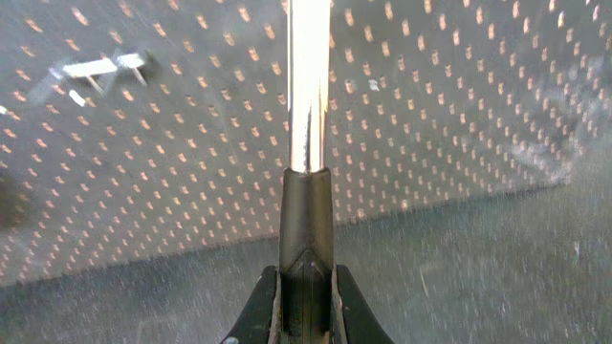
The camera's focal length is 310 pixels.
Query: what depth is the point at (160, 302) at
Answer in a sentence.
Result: The point at (160, 302) sits 33.7 cm from the camera.
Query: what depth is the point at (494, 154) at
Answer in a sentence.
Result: The point at (494, 154) sits 32.0 cm from the camera.
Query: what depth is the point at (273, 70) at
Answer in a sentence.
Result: The point at (273, 70) sits 21.4 cm from the camera.
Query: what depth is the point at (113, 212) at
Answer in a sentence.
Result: The point at (113, 212) sits 29.6 cm from the camera.
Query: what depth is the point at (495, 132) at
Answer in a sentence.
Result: The point at (495, 132) sits 29.6 cm from the camera.
